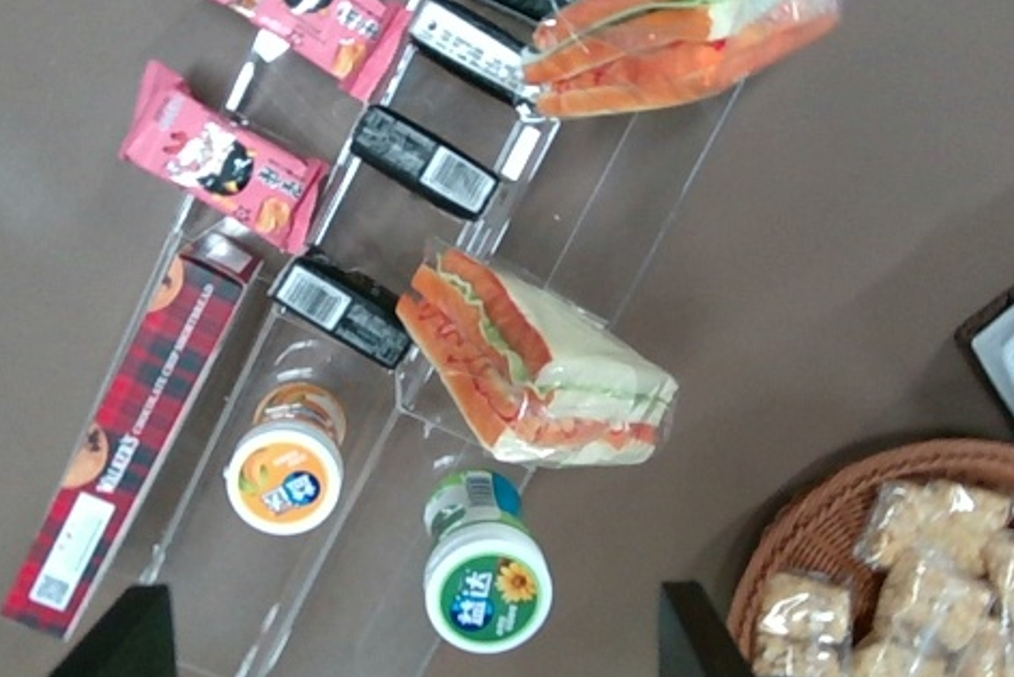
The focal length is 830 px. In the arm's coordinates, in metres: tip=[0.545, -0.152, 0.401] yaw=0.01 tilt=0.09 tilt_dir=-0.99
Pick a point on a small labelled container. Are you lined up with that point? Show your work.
Small labelled container: pixel (488, 583)
Spot straight below the gripper: (430, 322)
Gap right in the picture ~ 0.021 m
Gap up in the picture ~ -0.105 m
Picture right, in the arm's axes = (cos(yaw), sin(yaw)) = (cos(0.01), sin(0.01)) = (1.000, 0.010)
Picture up, in the arm's axes = (-sin(yaw), cos(yaw)) = (-0.010, 1.000)
Move = gap right * picture right + gap up * picture up = 0.021 * (1.000, 0.010) + (-0.105) * (-0.010, 1.000) = (0.022, -0.105) m
Target = tip + move = (0.545, -0.152) + (0.022, -0.105) = (0.567, -0.257) m
Length of the move = sqrt(0.022**2 + (-0.105)**2) = 0.107 m
Lined up (within 0.02 m)? 0.107 >= 0.02, so no
